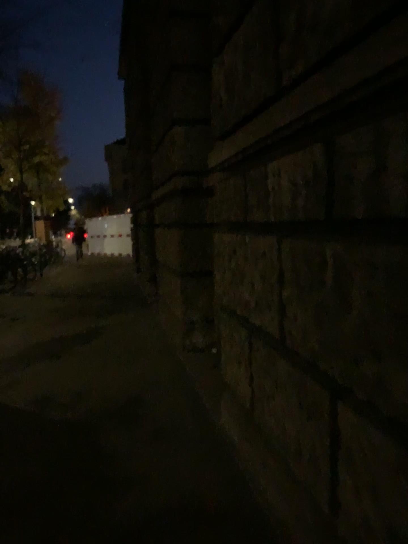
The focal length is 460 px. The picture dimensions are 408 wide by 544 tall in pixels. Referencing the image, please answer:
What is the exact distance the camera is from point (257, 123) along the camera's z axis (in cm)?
187

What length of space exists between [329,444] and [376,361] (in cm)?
47

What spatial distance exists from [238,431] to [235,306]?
29.2 inches

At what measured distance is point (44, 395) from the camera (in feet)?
12.1

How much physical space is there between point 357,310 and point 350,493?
0.58 meters

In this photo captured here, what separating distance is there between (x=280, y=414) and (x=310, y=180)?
3.39ft

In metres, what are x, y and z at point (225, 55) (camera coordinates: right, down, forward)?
(0.12, -1.16, 2.52)

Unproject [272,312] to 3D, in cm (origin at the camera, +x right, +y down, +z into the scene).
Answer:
(31, 21, 204)

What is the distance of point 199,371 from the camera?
4.02m

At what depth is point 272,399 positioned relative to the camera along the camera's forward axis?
6.84 feet

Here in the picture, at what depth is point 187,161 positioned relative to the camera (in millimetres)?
4508

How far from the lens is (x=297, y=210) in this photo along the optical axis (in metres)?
1.71

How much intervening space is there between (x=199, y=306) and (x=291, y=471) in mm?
2951

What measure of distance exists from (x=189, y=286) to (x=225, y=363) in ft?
6.59

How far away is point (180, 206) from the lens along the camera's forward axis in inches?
182

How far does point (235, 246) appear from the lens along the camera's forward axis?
2.60m

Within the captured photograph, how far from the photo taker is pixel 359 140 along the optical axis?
4.12 feet

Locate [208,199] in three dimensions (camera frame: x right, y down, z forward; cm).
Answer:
(5, -63, 434)
